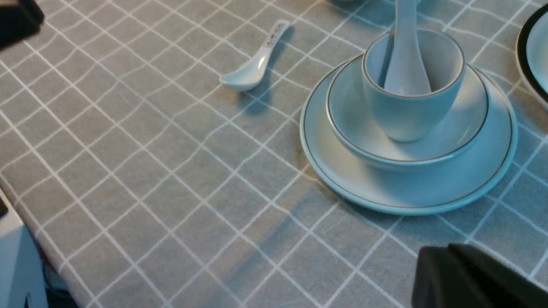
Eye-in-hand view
Pixel (67, 23) is farther from the camera than pixel (350, 305) by 0.263 m.
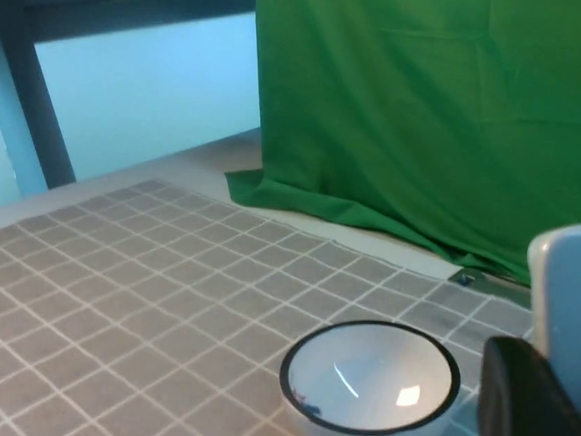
Pixel (245, 73) is farther from the camera than pixel (570, 40) by 1.214 m.
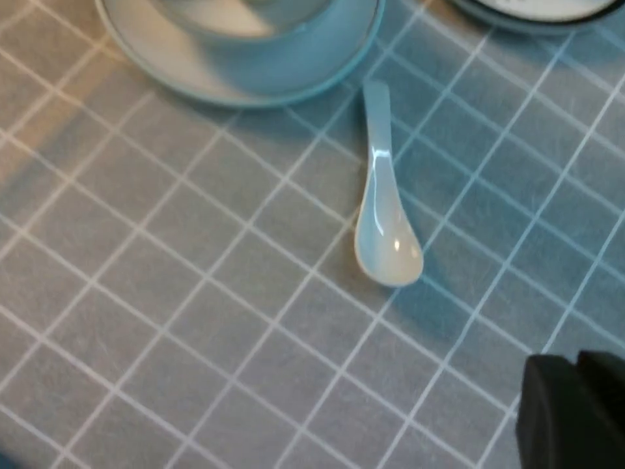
Pixel (467, 168) is farther from the camera than pixel (583, 406) by 0.290 m.
